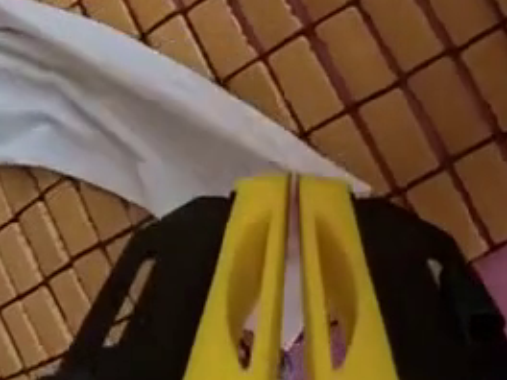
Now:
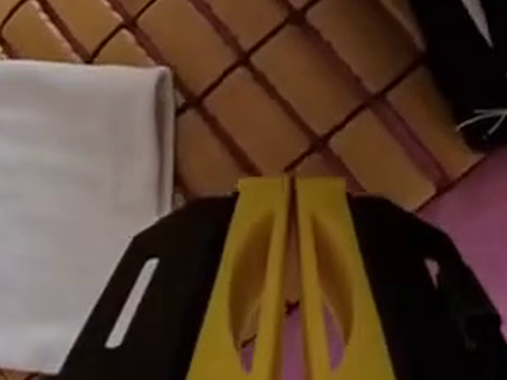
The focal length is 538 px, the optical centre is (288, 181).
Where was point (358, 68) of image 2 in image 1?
out of view
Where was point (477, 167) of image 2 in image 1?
out of view
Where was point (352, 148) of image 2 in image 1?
out of view
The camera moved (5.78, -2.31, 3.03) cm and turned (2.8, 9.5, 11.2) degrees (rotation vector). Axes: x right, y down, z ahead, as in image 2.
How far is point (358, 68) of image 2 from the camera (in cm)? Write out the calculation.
Match in image 1: out of view, so can't triangulate
Depth ≈ 19.4 cm
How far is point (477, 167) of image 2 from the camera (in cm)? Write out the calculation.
Match in image 1: out of view, so can't triangulate
Depth ≈ 19.3 cm
